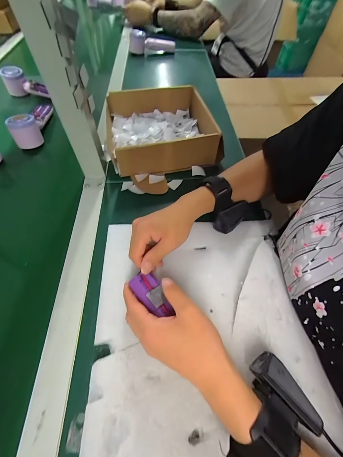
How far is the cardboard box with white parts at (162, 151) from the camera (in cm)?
47.5
